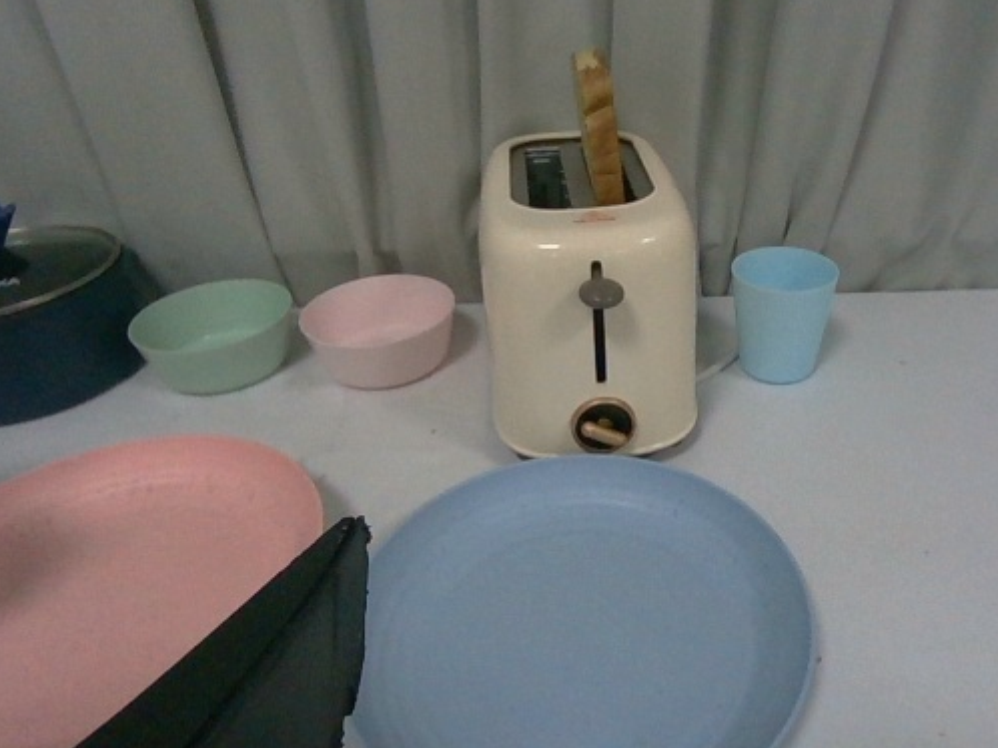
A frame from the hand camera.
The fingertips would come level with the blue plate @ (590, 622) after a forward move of 21 cm.
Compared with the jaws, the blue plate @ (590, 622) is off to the left.
